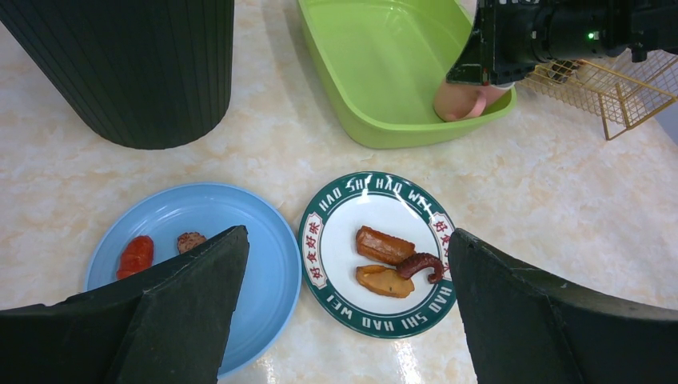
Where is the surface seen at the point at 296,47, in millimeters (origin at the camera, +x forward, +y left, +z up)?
(554, 78, 232)

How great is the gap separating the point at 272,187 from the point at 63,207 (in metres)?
0.220

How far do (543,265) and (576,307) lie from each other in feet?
1.521

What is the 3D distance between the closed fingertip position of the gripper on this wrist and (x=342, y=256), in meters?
0.260

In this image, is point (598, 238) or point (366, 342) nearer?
point (366, 342)

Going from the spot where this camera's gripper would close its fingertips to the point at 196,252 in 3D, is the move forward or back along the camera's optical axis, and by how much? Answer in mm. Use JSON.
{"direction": "back", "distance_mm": 38}

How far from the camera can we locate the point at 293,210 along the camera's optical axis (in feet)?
1.378

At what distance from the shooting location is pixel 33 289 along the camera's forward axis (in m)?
0.322

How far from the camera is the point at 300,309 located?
36.9 centimetres

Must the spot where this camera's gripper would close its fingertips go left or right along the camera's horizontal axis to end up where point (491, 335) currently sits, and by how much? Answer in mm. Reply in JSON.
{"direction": "right", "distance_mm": 45}

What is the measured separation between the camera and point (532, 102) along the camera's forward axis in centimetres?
62.9

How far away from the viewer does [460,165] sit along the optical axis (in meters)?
0.517

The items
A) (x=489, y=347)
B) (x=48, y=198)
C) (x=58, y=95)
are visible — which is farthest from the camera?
(x=58, y=95)

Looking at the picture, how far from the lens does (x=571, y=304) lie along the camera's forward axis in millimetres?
70

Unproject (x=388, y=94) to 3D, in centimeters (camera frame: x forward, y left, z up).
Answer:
(55.0, -7.0, 15.5)

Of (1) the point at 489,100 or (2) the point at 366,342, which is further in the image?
(1) the point at 489,100

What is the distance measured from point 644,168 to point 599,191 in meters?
0.141

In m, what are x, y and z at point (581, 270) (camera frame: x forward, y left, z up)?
(0.477, -0.331, -0.110)

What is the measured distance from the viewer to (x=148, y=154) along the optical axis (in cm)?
41.1

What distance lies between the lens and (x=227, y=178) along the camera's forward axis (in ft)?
1.382

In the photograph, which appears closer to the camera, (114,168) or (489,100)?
(114,168)

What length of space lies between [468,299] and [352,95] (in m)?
0.449

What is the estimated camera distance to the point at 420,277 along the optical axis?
41.6 centimetres

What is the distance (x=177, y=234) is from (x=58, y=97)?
0.241m

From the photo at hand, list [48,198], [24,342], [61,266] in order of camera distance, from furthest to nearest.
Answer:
[48,198], [61,266], [24,342]

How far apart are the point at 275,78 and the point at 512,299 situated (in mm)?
490

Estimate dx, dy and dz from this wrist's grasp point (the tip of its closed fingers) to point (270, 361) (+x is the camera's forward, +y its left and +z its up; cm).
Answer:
(19.0, 7.3, -14.8)
